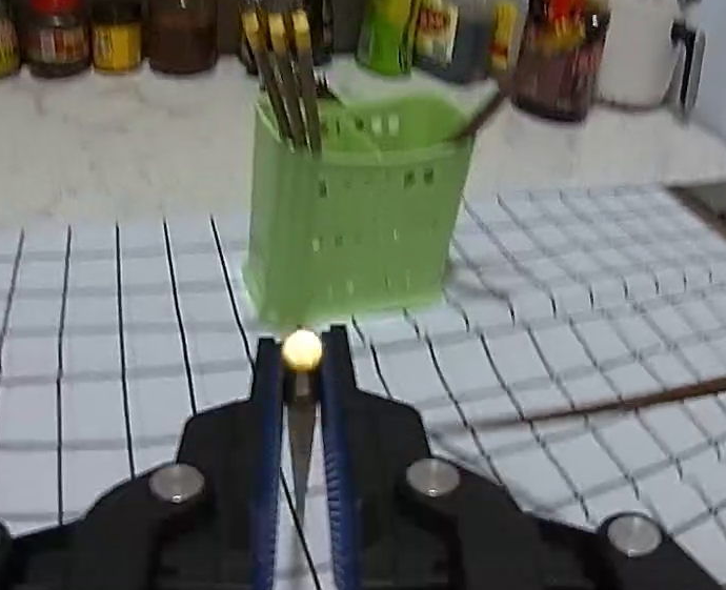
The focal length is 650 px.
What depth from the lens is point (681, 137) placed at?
86.3cm

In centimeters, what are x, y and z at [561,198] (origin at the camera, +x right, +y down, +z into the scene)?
(20.8, -9.6, 64.9)

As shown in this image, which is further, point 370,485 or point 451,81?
point 451,81

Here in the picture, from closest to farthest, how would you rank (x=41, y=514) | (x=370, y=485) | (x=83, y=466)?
(x=370, y=485)
(x=41, y=514)
(x=83, y=466)

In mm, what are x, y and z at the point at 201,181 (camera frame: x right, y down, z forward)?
(-150, -104, 583)

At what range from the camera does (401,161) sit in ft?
1.27

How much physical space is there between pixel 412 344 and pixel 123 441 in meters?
0.20

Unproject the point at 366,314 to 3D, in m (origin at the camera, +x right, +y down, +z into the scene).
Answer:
(0.003, 0.014, 0.458)

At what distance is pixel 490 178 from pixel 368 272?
27.9 centimetres

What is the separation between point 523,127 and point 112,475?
653mm

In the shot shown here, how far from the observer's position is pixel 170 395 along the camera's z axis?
0.37 meters

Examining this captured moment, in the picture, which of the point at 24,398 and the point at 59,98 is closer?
the point at 24,398

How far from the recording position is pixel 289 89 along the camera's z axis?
12.28 inches

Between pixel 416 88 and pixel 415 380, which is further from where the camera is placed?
pixel 416 88

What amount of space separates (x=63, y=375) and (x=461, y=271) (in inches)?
12.20

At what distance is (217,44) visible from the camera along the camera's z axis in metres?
0.85

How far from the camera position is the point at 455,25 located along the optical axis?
83.0 centimetres

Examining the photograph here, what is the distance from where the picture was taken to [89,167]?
0.57 metres

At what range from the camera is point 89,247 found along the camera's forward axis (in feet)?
1.55

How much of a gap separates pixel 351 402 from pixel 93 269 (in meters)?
0.40

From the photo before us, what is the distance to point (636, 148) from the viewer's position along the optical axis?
31.11 inches

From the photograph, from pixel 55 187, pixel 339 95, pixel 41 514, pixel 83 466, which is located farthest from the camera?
pixel 339 95

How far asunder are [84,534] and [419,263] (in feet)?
1.29
